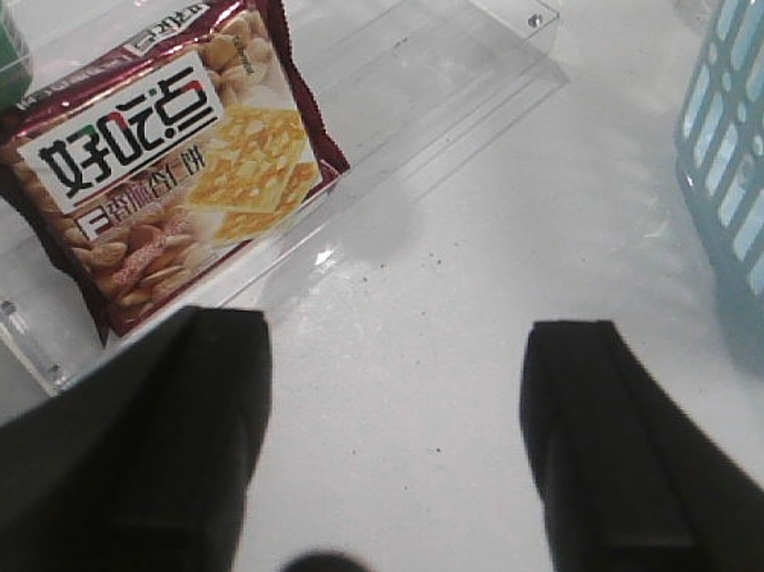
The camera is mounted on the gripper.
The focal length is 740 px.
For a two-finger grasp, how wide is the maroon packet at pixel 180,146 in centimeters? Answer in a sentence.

The maroon packet at pixel 180,146 is approximately 13.6 cm in width.

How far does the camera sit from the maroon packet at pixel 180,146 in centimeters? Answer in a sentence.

The camera's distance to the maroon packet at pixel 180,146 comes out to 32.6 cm.

